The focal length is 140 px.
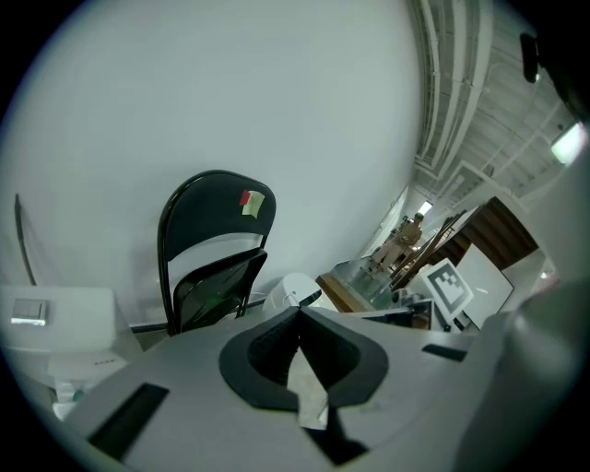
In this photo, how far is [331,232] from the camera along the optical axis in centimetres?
124.4

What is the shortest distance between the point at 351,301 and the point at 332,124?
1.981 m

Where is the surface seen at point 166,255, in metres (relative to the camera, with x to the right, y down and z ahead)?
(-0.274, 0.038, 0.230)

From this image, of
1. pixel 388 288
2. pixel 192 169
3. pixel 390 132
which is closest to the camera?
pixel 192 169

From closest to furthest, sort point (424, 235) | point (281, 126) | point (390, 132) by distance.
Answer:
point (281, 126)
point (390, 132)
point (424, 235)

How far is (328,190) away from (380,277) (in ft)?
12.787

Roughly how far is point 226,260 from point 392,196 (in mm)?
2554

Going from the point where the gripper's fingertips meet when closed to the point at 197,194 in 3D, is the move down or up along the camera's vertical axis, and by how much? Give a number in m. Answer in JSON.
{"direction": "up", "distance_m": 0.145}

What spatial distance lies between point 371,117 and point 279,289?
1191 millimetres

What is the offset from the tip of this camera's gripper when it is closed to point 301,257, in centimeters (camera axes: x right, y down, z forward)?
(3.6, 11.3, 105.7)

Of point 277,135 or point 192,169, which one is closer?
point 192,169

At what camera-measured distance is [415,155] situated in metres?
1.635

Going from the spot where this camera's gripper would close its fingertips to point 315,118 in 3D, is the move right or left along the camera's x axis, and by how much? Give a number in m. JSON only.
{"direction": "right", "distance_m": 0.067}

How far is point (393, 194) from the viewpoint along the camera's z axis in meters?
1.965

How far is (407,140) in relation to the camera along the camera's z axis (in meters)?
1.142

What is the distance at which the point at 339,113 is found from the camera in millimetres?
491

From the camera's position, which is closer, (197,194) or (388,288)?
(197,194)

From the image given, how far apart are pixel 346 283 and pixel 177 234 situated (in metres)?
2.181

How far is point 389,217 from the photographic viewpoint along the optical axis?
2.794 meters

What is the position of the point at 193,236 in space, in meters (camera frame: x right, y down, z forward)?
(-0.248, -0.004, 0.290)

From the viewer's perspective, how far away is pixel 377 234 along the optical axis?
3044mm

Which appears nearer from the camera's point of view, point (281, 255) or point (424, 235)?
point (281, 255)

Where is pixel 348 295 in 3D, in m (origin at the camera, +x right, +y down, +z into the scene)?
(0.747, 0.839, 1.885)

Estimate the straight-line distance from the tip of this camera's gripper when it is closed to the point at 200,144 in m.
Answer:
0.445

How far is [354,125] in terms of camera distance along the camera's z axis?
58.7 centimetres

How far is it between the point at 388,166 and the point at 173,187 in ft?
5.475

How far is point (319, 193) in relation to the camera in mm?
775
